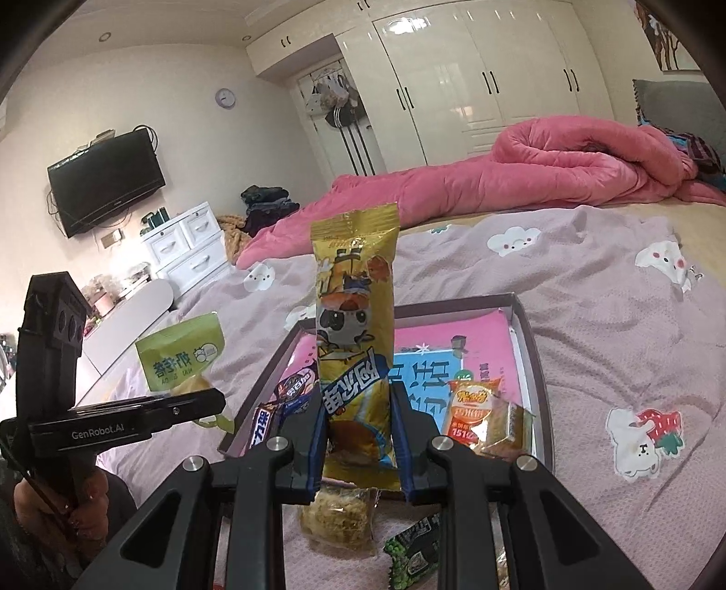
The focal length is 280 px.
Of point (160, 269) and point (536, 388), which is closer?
point (536, 388)

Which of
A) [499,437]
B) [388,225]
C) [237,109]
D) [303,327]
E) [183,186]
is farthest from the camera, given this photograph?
[237,109]

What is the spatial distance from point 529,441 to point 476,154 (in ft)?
8.535

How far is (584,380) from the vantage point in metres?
0.192

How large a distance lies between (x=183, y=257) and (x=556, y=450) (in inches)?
67.73

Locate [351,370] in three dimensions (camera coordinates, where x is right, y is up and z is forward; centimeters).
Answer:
(-0.4, -2.7, 10.0)

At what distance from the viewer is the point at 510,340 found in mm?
268

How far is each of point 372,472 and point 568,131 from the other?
3.240ft

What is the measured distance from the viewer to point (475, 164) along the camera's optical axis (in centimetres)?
68.6

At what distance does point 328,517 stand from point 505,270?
362mm

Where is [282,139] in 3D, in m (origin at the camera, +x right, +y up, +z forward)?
(-0.871, 1.739, 2.683)

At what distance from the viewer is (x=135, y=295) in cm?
106.9

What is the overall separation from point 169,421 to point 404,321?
0.288 m

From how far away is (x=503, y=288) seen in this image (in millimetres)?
334

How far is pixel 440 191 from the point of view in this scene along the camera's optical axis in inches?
27.00

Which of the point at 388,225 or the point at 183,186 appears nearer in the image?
the point at 388,225

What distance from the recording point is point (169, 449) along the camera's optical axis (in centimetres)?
27.3

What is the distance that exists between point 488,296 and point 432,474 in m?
0.281

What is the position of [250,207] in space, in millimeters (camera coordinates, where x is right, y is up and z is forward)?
(-957, 762, 2187)

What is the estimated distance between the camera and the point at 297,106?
2.882 m

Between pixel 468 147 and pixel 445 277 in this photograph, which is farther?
pixel 468 147

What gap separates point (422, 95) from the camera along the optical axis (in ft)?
6.578

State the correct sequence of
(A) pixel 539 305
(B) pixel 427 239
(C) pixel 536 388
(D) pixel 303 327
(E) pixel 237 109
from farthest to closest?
(E) pixel 237 109 > (B) pixel 427 239 > (D) pixel 303 327 > (A) pixel 539 305 > (C) pixel 536 388
